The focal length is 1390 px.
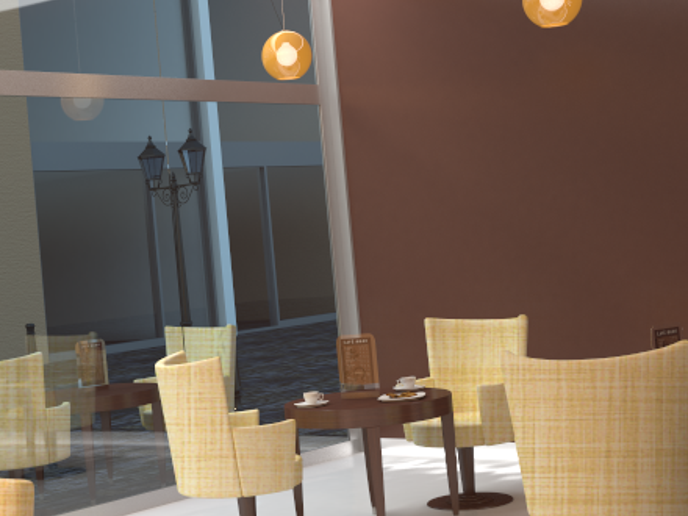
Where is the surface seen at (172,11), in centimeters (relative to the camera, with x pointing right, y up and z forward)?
(-110, 158, 880)

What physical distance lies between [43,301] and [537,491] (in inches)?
139

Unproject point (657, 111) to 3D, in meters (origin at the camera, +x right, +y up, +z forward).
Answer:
(1.85, 0.87, 8.32)

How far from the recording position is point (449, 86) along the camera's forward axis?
30.6 ft

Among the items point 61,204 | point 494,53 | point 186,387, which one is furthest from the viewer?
point 494,53

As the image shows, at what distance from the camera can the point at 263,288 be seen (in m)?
9.30

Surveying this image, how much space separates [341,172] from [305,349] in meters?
1.31

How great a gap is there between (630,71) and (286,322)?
2827 millimetres

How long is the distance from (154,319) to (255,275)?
3.20ft

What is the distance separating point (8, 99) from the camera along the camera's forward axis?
7750 millimetres

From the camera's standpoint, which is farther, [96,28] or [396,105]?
[396,105]

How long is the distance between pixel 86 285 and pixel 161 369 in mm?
1649

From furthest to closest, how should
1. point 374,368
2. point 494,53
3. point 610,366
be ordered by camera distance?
point 494,53 > point 374,368 > point 610,366

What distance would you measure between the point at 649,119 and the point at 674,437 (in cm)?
351

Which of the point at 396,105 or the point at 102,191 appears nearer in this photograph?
the point at 102,191

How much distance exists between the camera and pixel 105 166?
27.2ft

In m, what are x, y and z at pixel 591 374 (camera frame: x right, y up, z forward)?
(0.91, -0.43, 5.18)

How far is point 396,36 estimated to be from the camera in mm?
9583

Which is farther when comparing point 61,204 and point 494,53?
point 494,53

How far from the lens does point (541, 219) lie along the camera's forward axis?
8.93 meters

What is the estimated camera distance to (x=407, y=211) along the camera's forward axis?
9618 mm

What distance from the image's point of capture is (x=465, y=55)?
9235mm

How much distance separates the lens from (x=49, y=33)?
801 centimetres
